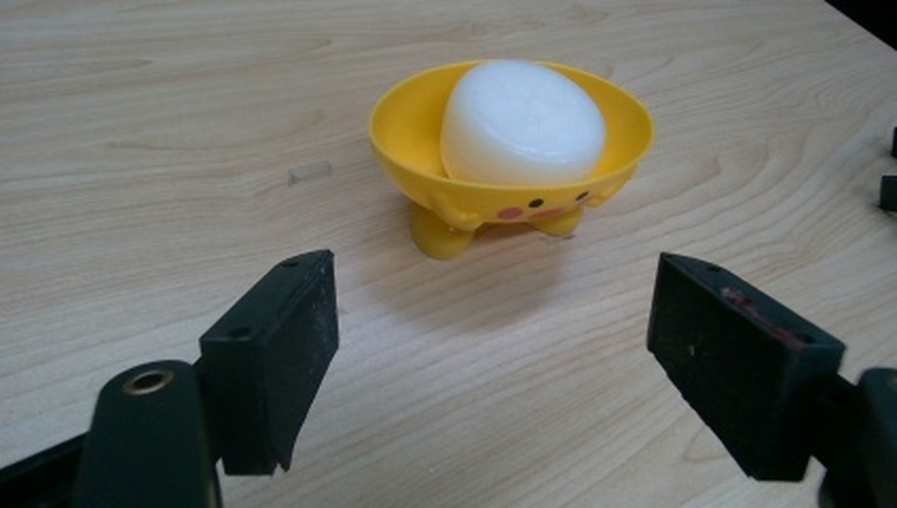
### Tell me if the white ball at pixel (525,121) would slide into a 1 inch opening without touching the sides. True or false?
false

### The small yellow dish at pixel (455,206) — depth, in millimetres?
roughly 171 millimetres

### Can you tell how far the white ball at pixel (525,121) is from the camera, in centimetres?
roughly 17.3 centimetres

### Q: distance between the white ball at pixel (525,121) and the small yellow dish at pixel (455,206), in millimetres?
roughly 42 millimetres

